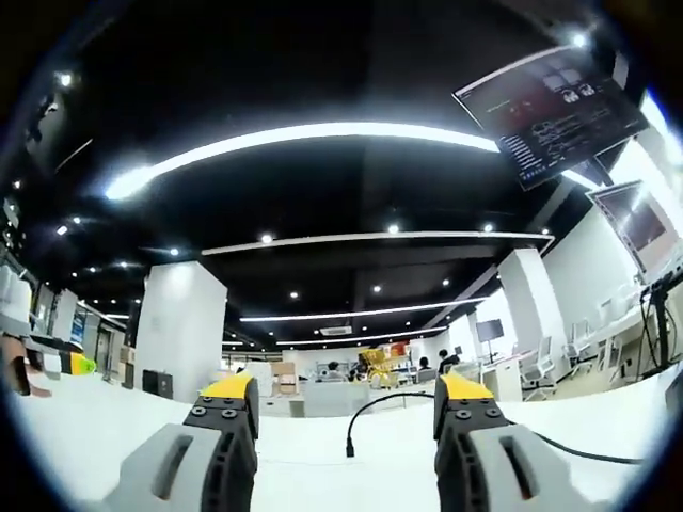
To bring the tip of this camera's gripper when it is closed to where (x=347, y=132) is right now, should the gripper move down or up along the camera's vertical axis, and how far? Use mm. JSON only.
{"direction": "up", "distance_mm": 1109}

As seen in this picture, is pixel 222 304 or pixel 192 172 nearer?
pixel 192 172

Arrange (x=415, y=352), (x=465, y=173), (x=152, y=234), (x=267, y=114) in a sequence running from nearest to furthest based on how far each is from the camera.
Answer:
(x=267, y=114), (x=465, y=173), (x=152, y=234), (x=415, y=352)

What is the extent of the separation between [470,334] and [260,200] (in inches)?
243.12

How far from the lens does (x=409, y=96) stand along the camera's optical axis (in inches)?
59.43

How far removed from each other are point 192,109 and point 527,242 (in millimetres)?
5558

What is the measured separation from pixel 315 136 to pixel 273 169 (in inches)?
36.14

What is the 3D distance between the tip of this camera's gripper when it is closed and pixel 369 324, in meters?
5.589

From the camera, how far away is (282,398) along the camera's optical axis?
6.662 ft

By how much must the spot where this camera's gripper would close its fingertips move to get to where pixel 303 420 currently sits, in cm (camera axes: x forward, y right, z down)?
(68.0, -18.7, 59.1)

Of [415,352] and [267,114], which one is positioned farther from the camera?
[415,352]

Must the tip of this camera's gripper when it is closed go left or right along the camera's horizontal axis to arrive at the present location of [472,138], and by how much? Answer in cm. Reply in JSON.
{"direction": "right", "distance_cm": 108.3}

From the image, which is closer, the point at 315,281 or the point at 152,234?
the point at 152,234

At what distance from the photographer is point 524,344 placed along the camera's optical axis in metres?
2.831

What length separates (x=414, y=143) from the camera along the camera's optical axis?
2017 mm

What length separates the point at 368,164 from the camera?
7.446ft

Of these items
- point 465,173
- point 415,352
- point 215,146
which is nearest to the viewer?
point 215,146

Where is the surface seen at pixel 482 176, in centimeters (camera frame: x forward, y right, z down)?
(232.5, 178.4, -122.2)

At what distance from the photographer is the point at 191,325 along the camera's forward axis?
2470 millimetres

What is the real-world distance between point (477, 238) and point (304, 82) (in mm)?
3479

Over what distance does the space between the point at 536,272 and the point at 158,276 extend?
6236mm

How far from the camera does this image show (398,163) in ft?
7.405

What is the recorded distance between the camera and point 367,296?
16.781ft

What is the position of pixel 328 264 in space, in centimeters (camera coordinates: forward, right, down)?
(366.5, -26.5, -11.5)

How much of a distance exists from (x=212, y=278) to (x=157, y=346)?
1431 mm

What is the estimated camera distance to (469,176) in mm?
2351

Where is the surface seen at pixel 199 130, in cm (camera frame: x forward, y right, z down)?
(157.7, -145.6, -140.9)
